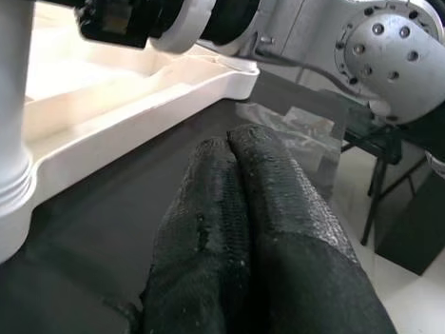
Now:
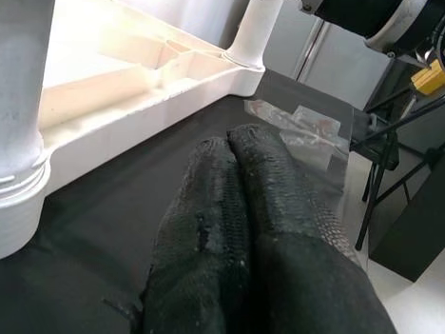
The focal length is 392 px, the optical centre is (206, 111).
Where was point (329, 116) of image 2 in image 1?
[322, 116]
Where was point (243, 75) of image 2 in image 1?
[238, 79]
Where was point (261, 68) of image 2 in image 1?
[255, 72]
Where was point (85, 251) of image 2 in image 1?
[73, 259]
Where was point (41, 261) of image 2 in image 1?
[30, 269]
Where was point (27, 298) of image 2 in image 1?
[15, 305]
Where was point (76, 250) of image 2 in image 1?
[64, 258]
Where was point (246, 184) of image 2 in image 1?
on the gripper
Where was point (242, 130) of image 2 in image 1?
on the gripper
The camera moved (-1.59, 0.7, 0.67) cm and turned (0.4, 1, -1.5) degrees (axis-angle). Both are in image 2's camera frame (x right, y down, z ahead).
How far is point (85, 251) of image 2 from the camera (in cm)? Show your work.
Match in image 1: (73, 259)
Lens distortion: small
With the camera's turn undone = (73, 259) rotated by (-0.4, -1, 1.5) degrees = (61, 259)
Disparity in x = 61 - 85 = -24 px
Pixels from centre = 61 - 206 = -145 px
Depth = (focal length * move right - pixels from centre * move ahead) / disparity = (392 * (-1.59) - (-145) * 0.67) / (-24) = (-623.28 - (-97.15)) / (-24) = -526.13 / (-24) = 21.9 cm
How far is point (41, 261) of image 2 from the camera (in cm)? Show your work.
Match in image 1: (30, 269)
Lens distortion: small
With the camera's turn undone = (30, 269) rotated by (-0.4, -1, 1.5) degrees = (17, 269)
Disparity in x = 17 - 41 = -24 px
Pixels from centre = 17 - 206 = -189 px
Depth = (focal length * move right - pixels from centre * move ahead) / disparity = (392 * (-1.59) - (-189) * 0.67) / (-24) = (-623.28 - (-126.63)) / (-24) = -496.65 / (-24) = 20.7 cm
